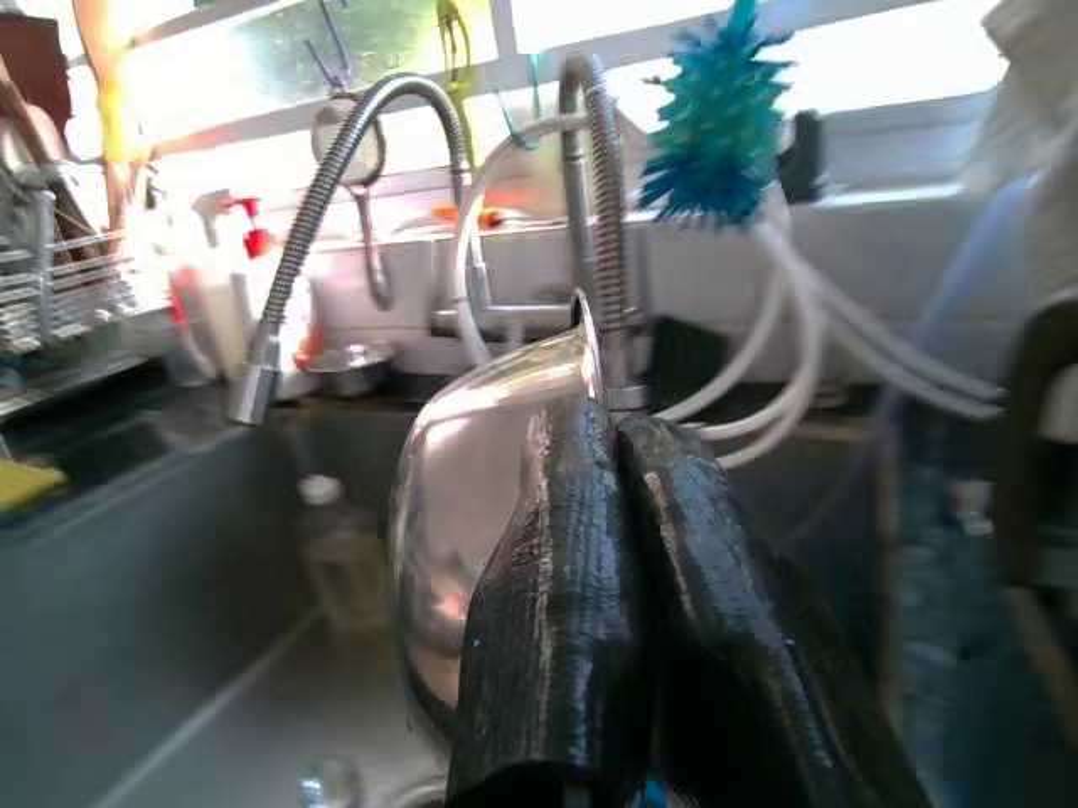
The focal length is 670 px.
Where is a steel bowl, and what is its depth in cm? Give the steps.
Position in the image: (349, 371)
Endpoints: (311, 374), (388, 367)
Apparent span = sqrt((388 - 311)**2 + (374 - 367)**2) = 77 px
Real span ~ 7.8 cm
Depth = focal length * real span / apparent span = 670 * 7.8 / 77 = 67.9 cm
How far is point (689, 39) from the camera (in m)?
0.30
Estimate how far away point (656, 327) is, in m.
0.50
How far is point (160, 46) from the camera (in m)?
0.67
